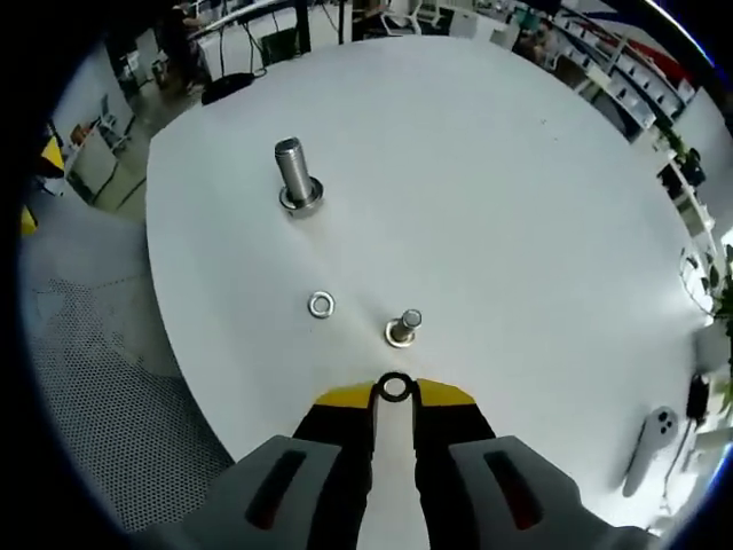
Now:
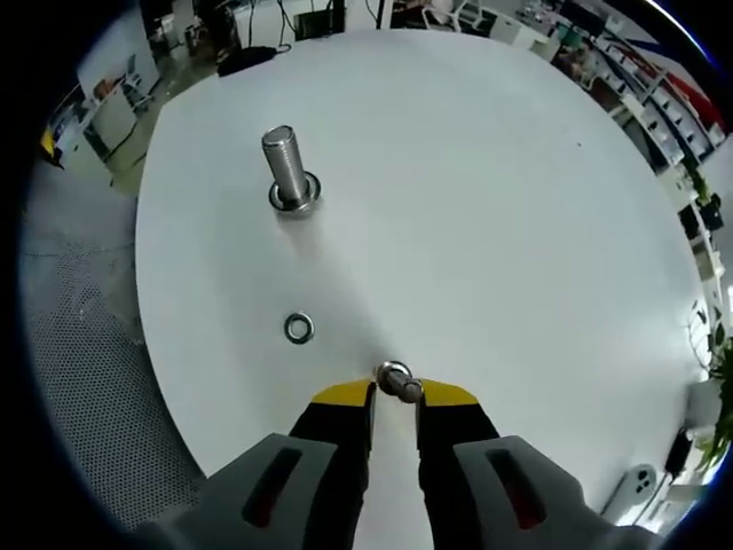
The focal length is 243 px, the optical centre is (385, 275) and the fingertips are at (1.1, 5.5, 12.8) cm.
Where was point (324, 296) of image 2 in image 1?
[338, 276]
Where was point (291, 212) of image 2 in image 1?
[300, 210]
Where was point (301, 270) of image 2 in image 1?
[315, 258]
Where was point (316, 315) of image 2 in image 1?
[334, 295]
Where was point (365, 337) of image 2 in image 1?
[378, 314]
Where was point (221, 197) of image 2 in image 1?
[232, 207]
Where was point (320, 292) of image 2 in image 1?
[334, 274]
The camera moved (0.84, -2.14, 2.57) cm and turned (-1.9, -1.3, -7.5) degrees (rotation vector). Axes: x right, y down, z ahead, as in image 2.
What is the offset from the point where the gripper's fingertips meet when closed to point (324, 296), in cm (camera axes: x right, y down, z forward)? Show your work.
Match in image 1: (338, 276)
Lens distortion: small
Without the rotation = (338, 276) rotated by (1.9, 1.3, 7.5) degrees = (344, 262)
Shift in y = 262 - 296 = -34 px
Pixels from centre = 262 - 275 = -13 px
Depth = (focal length · move down - pixels from centre · move ahead) / shift = (243 · (-2.14) - (-13) · 2.57) / (-34) = (-520.02 - (-33.41)) / (-34) = -486.61 / (-34) = 14.3 cm
Right of the camera = (x - centre x) · depth / focal length = (324 - 385) · 14.3 / 243 = -3.6 cm
Down from the camera = (y - centre y) · depth / focal length = (296 - 275) · 14.3 / 243 = 1.2 cm
Offset = (right, down, depth) - fingertips = (-3.6, 1.2, 14.3) - (1.1, 5.5, 12.8) = (-4.7, -4.3, 1.5) cm
Would closing now pinch that exact spot? no
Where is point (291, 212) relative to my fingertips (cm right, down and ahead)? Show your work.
Match in image 1: (300, 210)
Lens distortion: small
Without the rotation = (300, 210) rotated by (1.9, 1.3, 7.5) degrees = (315, 192)
Shift in x = 315 - 291 = 24 px
Pixels from centre = 315 - 385 = -70 px
Depth = (focal length · move right - pixels from centre · move ahead) / shift = (243 · 0.84 - (-70) · 2.57) / 24 = (204.12 - (-179.9)) / 24 = 384.02 / 24 = 16.0 cm
Right of the camera ≈ -6.7 cm
Down from the camera ≈ -4.5 cm
Offset = (right, down, depth) - fingertips = (-6.7, -4.5, 16.0) - (1.1, 5.5, 12.8) = (-7.8, -10.0, 3.2) cm
Would closing now pinch that exact spot? no
